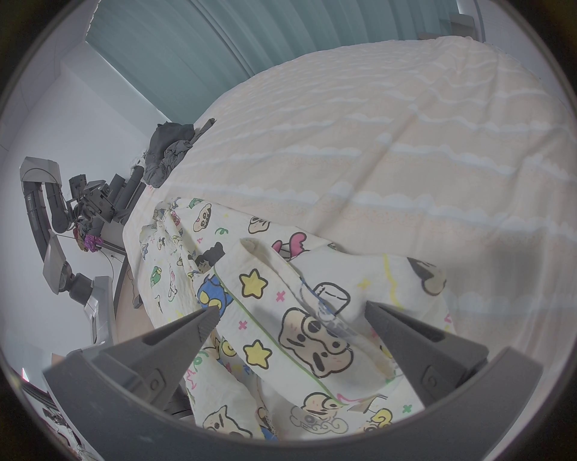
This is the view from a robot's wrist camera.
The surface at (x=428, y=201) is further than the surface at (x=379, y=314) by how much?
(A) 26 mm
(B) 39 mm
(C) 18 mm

(B)

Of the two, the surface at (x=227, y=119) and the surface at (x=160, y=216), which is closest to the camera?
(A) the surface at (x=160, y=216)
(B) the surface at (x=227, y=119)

(A)

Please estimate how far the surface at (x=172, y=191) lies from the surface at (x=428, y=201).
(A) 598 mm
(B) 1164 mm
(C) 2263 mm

(A)

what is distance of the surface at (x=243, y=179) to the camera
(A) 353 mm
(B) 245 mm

(B)

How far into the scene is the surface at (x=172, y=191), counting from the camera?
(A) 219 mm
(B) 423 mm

(B)

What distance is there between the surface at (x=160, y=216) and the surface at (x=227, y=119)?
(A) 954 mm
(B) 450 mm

(B)

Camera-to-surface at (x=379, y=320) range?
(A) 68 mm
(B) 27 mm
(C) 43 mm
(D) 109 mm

(A)

